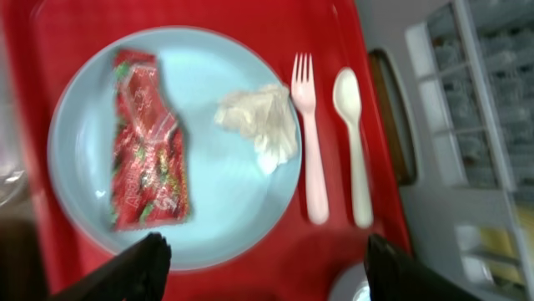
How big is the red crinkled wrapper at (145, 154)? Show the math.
Physical size ≈ 13.3 cm
Edge pixels: (135, 51), (152, 226)
Size in the image = √((152 - 135)² + (226 - 51)²) = 176 px
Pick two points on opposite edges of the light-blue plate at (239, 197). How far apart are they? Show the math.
Physical size ≈ 18.4 cm
Edge pixels: (55, 113), (297, 179)
Size in the image = √((297 - 55)² + (179 - 113)²) = 251 px
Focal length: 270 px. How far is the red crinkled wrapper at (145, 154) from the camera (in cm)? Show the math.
Distance from the camera = focal length × physical size / size in the image = 270 × 13.3 / 176 = 20.4 cm
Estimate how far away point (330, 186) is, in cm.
26.6
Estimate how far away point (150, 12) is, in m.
0.22
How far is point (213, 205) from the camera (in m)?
0.23
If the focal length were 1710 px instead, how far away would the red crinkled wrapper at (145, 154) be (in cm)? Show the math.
Distance from the camera = focal length × physical size / size in the image = 1710 × 13.3 / 176 = 129.2 cm
